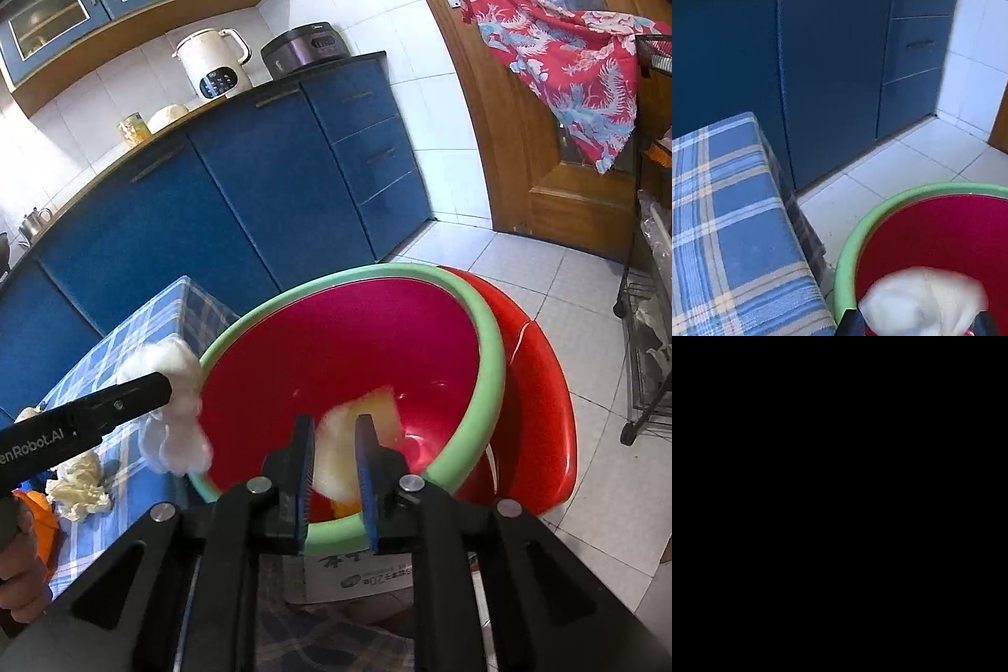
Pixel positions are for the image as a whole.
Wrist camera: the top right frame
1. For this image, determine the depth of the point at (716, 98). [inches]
25.1 in
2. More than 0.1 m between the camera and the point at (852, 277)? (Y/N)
Y
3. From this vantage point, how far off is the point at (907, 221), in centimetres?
26.9 cm
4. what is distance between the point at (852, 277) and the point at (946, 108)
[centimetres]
128.8 cm
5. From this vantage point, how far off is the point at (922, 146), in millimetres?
1219 mm
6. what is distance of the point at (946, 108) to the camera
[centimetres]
133.4 cm
